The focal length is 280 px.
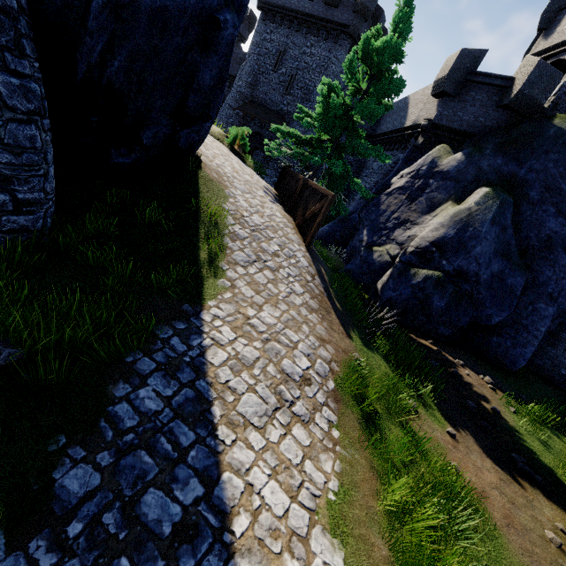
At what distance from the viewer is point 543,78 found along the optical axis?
1223 centimetres

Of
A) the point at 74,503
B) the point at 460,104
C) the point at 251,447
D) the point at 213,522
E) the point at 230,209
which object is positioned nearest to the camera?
the point at 74,503

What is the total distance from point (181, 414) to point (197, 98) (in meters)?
6.62

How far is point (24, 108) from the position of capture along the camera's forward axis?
14.0 ft

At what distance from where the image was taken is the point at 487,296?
34.8ft

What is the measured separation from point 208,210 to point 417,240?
338 inches

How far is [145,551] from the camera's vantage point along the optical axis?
8.09 ft

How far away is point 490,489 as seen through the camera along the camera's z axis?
5.07 m

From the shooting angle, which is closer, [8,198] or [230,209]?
[8,198]

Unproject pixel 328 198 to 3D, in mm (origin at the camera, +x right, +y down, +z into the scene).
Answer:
(1474, -2733, 9156)

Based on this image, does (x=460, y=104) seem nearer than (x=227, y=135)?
Yes

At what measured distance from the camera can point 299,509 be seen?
10.9ft

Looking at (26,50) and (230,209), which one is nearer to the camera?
(26,50)

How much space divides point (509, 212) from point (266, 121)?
23.3 m

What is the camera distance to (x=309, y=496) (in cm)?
352

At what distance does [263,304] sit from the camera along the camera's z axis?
6297mm

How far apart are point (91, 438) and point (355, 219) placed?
51.3 ft

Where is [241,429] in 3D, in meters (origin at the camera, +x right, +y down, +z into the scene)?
(-0.56, 2.01, 3.88)

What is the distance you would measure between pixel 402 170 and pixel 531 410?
1285 centimetres

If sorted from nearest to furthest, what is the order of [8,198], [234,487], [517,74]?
[234,487] → [8,198] → [517,74]

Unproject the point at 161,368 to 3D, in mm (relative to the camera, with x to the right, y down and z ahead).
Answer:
(-1781, 1250, 4145)

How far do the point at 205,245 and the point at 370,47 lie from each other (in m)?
12.7

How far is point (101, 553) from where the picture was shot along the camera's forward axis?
7.68ft
